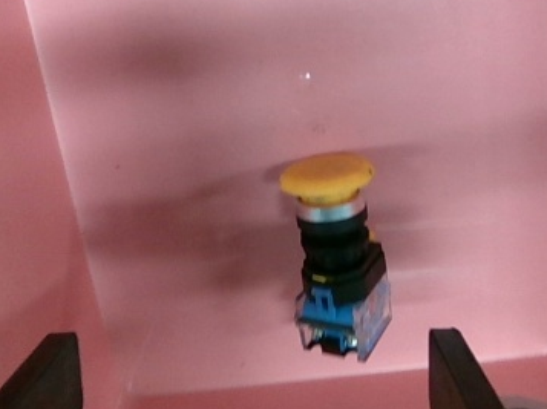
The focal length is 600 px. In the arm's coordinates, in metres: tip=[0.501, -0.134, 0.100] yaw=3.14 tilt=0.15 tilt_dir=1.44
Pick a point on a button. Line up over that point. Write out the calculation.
Button: at (334, 247)
Going straight down, the gripper lands at: (272, 194)
Error right in the image ≈ 0.026 m
Error up in the image ≈ -0.010 m
Image right, in the arm's axes = (cos(yaw), sin(yaw)) = (cos(3.14), sin(3.14)) = (-1.000, 0.002)
Image up, in the arm's axes = (-sin(yaw), cos(yaw)) = (-0.002, -1.000)
Move = error right × image right + error up × image up = 0.026 × (-1.000, 0.002) + (-0.010) × (-0.002, -1.000) = (-0.026, 0.010) m
New position = tip + move = (0.501, -0.134) + (-0.026, 0.010) = (0.475, -0.124) m
Length of the move = √((-0.026)² + 0.010²) = 0.028 m
Lined up to begin with (within 0.02 m)? 0.028 ≥ 0.02, so no
